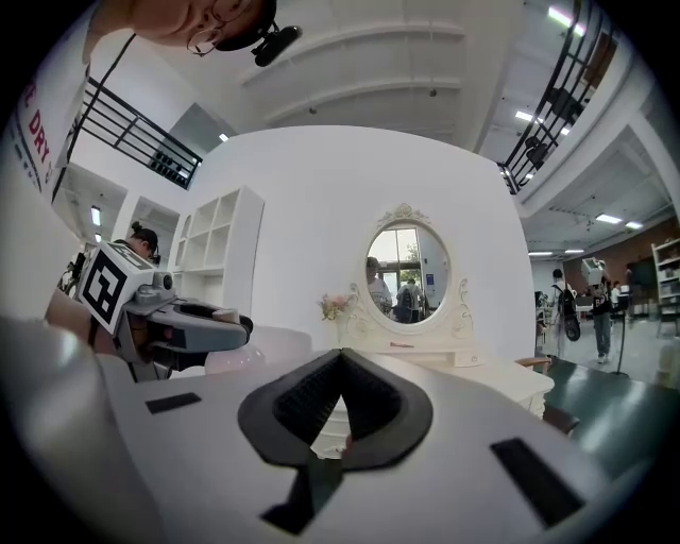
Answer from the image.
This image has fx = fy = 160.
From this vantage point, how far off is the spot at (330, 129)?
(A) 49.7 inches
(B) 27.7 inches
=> A
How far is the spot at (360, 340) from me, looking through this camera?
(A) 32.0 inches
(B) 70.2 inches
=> A
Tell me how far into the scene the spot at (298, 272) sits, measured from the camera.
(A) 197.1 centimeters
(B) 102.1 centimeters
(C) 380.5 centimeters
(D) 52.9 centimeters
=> B
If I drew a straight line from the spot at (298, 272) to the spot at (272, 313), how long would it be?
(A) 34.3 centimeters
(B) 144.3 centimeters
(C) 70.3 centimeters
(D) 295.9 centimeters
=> A
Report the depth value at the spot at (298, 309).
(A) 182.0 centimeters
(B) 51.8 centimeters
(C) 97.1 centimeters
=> C
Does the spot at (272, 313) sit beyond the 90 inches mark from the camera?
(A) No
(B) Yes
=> A
